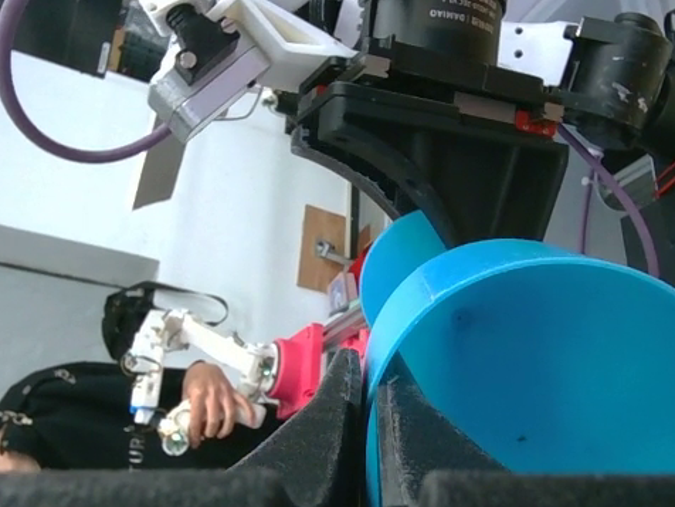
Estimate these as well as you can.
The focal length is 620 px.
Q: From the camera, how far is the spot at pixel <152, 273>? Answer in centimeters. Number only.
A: 264.1
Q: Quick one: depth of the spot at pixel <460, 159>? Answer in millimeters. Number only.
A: 241
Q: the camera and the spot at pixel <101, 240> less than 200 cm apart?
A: no
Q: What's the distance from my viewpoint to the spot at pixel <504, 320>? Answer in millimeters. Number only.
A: 154
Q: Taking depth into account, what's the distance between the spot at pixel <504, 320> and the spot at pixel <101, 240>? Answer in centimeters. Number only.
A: 255.6
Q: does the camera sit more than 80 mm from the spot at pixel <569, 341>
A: yes
